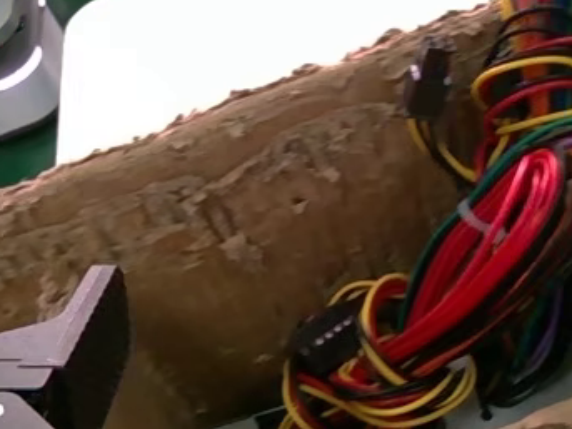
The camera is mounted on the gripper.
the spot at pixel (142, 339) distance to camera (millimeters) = 261
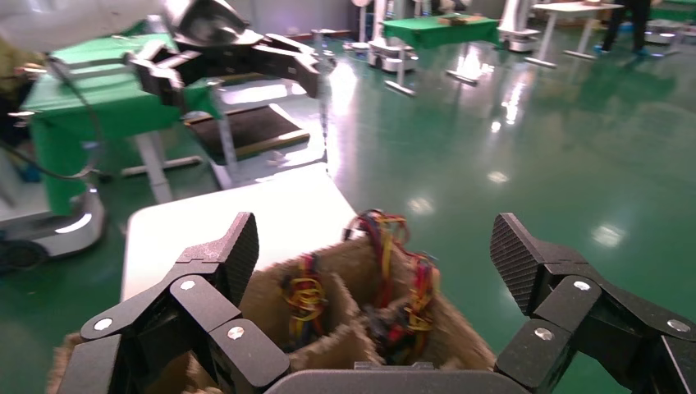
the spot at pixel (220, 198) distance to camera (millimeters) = 1080
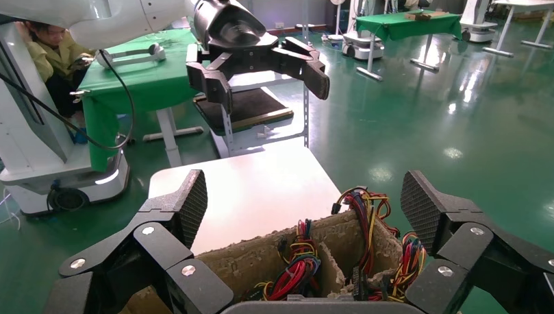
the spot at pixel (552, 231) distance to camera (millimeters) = 1702
